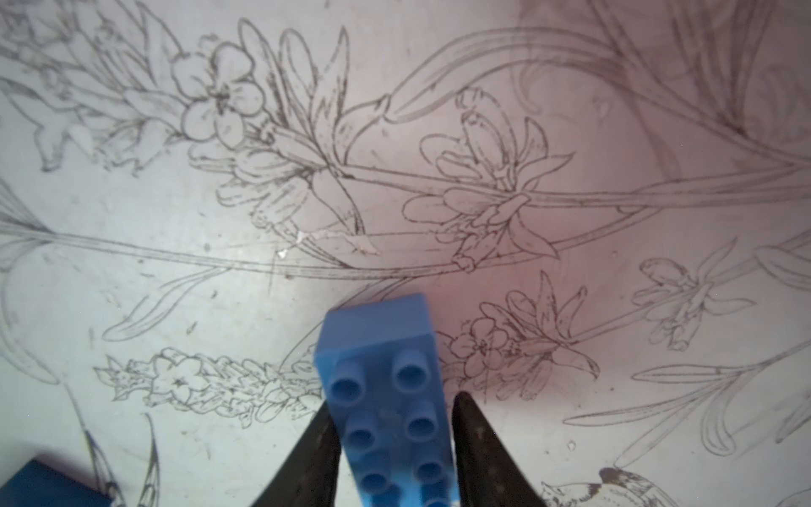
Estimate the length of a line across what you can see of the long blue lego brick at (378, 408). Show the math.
Physical size ~ 3.1 cm
Endpoints: (332, 416), (444, 398)
Apparent size = sqrt((444 - 332)**2 + (416 - 398)**2) = 113 px
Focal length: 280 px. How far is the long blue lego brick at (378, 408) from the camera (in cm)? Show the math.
Depth = focal length * physical size / apparent size = 280 * 3.1 / 113 = 7.7 cm
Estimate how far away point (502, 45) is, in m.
0.069
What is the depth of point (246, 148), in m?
0.073
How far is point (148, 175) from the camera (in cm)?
7.4
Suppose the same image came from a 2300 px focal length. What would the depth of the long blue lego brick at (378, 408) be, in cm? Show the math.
Depth = focal length * physical size / apparent size = 2300 * 3.1 / 113 = 63.1 cm
